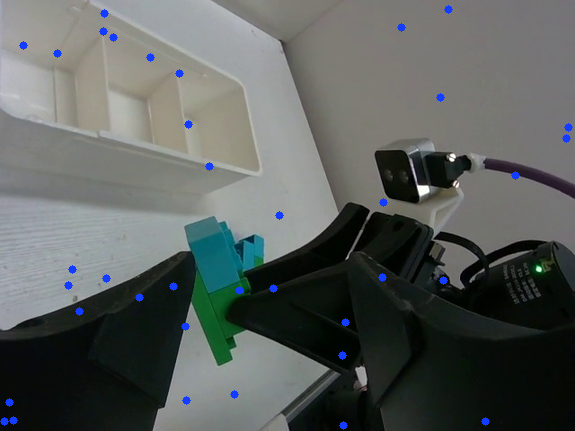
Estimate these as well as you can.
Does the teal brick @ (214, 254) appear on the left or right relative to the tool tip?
left
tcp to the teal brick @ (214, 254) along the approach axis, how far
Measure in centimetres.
about 2.5 centimetres
